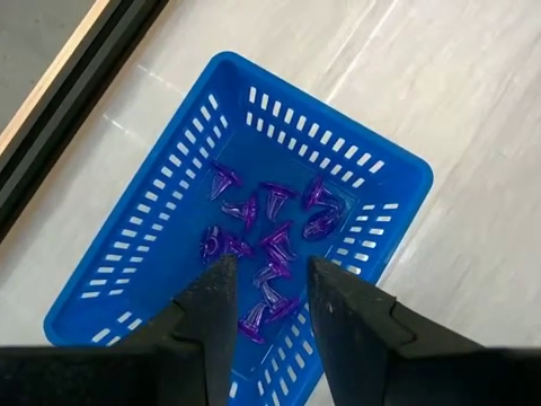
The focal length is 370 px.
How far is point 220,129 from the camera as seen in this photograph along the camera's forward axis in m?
0.203

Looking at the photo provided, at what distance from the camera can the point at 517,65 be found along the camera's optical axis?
9.12 inches

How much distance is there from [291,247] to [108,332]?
10.6 centimetres

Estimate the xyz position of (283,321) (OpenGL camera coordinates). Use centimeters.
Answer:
(0.7, -6.7, -20.5)

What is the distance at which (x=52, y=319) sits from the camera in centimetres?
14.8

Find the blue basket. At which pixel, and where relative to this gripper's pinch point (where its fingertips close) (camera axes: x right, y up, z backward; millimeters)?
(248, 214), offset (-14, 13, -101)

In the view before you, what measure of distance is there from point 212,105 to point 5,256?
15.9cm

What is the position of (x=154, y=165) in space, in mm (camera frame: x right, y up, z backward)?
(-53, 17, -162)

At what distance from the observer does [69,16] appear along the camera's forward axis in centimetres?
110.1

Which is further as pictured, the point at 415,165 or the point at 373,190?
the point at 373,190

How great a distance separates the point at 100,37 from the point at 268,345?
20.9cm

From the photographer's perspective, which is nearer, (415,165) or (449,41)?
(415,165)

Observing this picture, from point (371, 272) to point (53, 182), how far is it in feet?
0.626

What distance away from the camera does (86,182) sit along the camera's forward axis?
21.6cm

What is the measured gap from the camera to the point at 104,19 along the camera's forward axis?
8.50 inches

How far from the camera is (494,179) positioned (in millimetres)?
224

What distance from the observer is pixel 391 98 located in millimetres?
227
